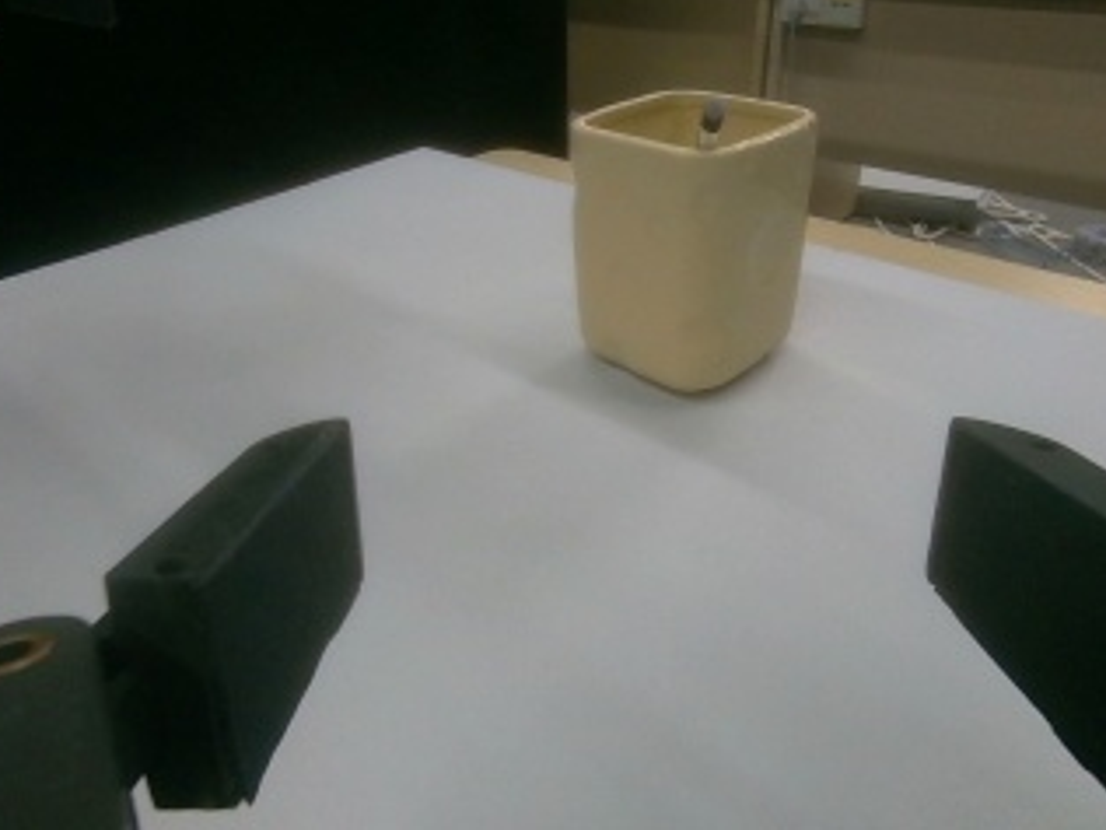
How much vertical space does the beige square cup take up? It stands 10.8 centimetres high.
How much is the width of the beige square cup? Somewhere near 9.8 centimetres.
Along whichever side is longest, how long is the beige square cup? Looks like 14.0 centimetres.
